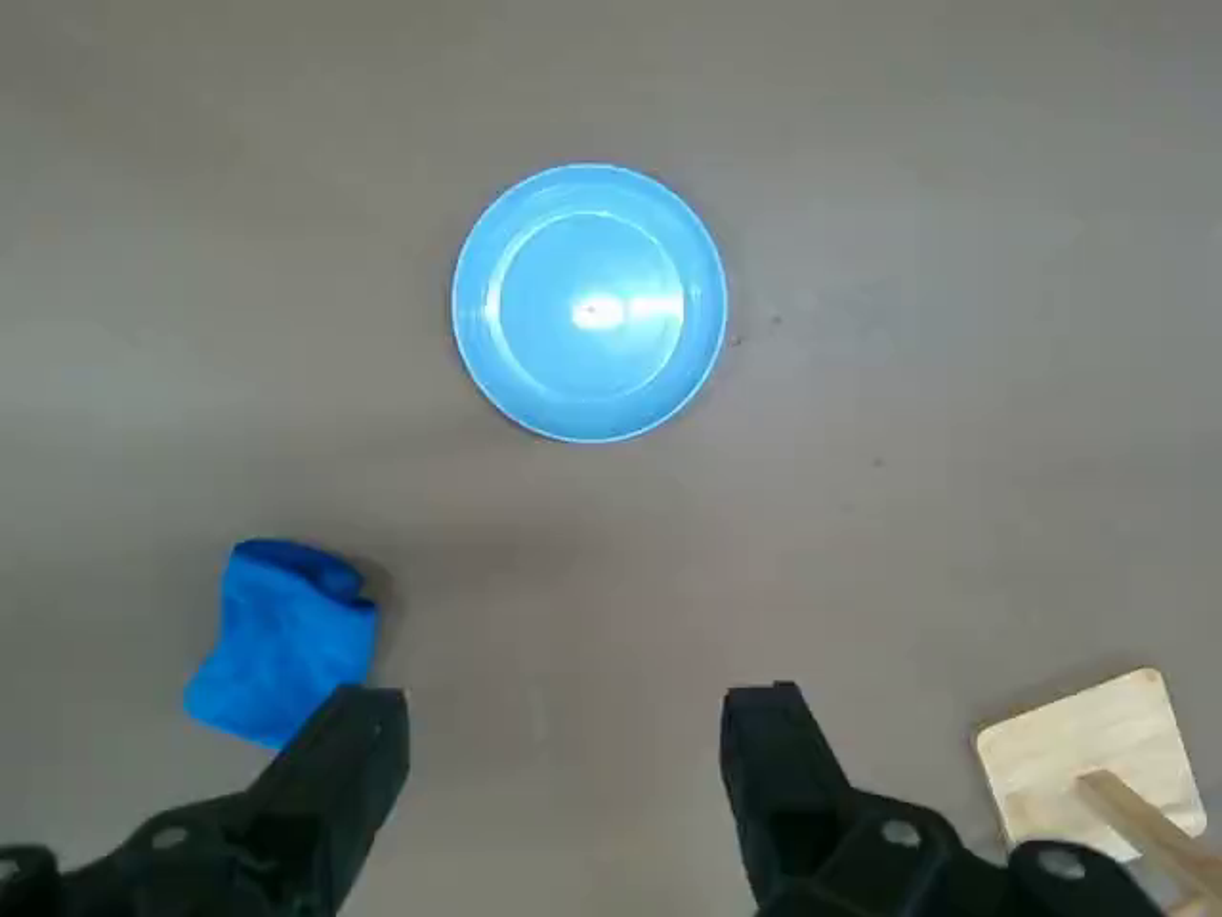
The blue cloth measures 11.5 centimeters across.
The 3D distance between the plate at (x=590, y=304) and the blue cloth at (x=283, y=637) comes to 33.7 centimeters.
The worktop has a depth from the camera of 55.0 centimeters.
